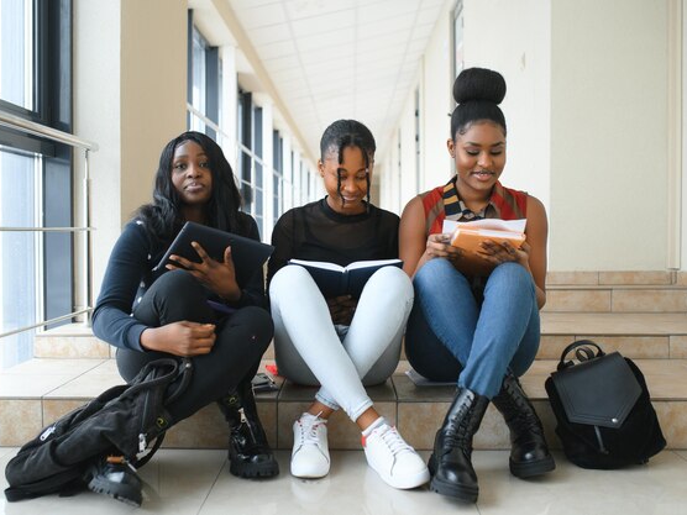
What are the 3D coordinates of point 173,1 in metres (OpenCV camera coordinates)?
(-0.97, -1.46, 3.50)

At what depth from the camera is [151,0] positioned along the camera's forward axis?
3.09 meters

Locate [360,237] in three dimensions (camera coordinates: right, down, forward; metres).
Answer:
(0.05, -0.06, 1.95)

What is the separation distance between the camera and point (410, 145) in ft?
33.6

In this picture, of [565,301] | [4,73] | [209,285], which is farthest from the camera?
[565,301]

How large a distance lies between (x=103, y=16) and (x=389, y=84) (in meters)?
7.28

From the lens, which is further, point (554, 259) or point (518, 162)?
point (518, 162)

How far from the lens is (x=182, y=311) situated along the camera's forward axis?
153cm

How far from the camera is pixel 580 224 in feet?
11.6

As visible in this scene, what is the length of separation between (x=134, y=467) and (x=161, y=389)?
0.23 meters

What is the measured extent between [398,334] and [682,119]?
8.13 ft

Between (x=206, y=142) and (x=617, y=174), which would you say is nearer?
(x=206, y=142)

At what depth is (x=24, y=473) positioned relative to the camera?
1446 mm

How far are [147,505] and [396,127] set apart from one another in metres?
12.6

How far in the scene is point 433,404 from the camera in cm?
185

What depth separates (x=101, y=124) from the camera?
8.69ft

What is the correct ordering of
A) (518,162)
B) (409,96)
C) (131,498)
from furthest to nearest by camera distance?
(409,96), (518,162), (131,498)

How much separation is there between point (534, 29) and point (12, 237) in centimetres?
314

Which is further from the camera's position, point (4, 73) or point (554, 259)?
point (554, 259)

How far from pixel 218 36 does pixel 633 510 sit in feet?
16.6

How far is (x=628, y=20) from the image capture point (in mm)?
3457

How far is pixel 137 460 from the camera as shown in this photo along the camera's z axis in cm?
156

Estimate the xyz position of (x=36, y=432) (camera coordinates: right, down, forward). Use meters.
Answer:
(-0.93, 0.53, 1.85)
